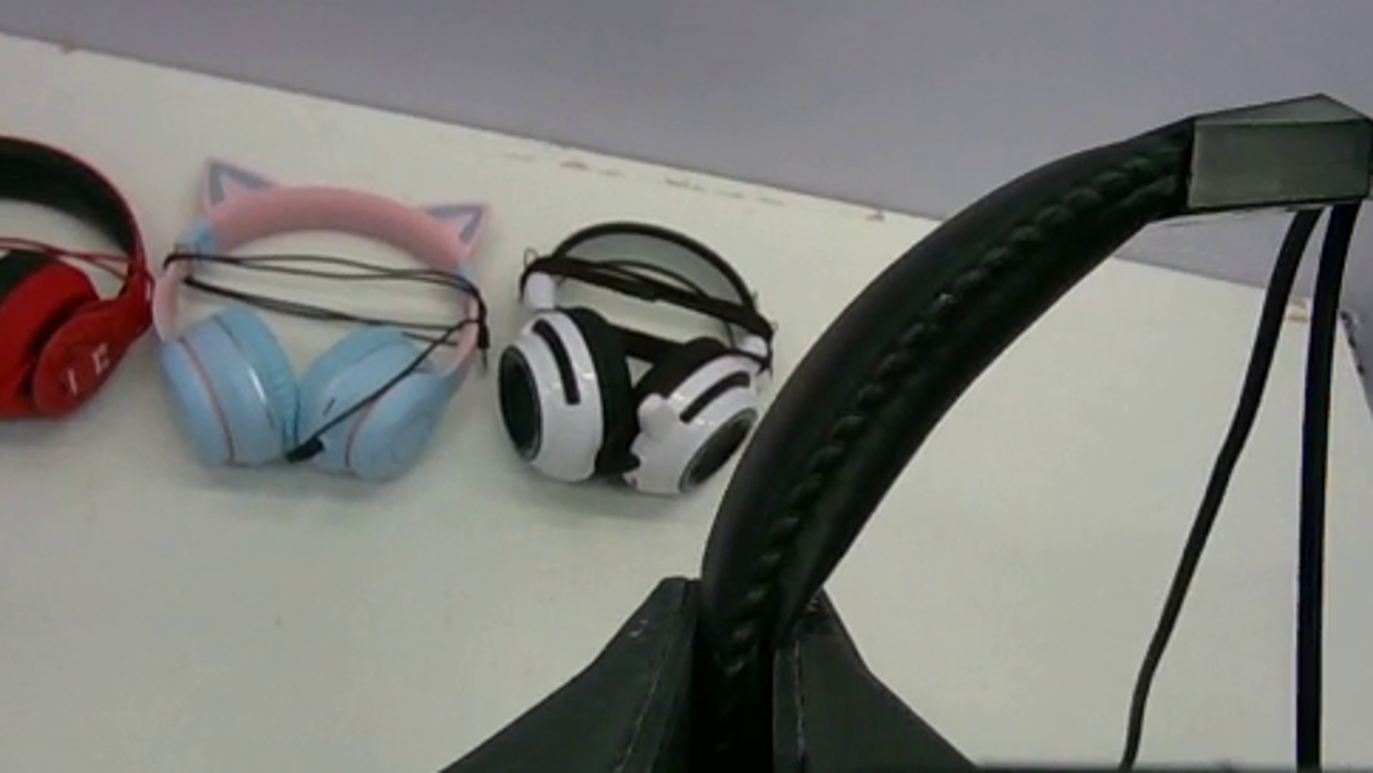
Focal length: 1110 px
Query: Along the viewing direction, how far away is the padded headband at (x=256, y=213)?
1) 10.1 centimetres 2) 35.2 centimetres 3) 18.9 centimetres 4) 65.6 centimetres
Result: 4
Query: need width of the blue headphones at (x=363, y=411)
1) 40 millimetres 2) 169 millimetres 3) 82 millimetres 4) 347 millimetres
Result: 2
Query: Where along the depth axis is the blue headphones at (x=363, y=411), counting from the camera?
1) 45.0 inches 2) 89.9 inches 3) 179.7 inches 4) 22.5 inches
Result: 4
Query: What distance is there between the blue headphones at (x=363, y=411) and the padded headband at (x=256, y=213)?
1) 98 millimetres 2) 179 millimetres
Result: 2
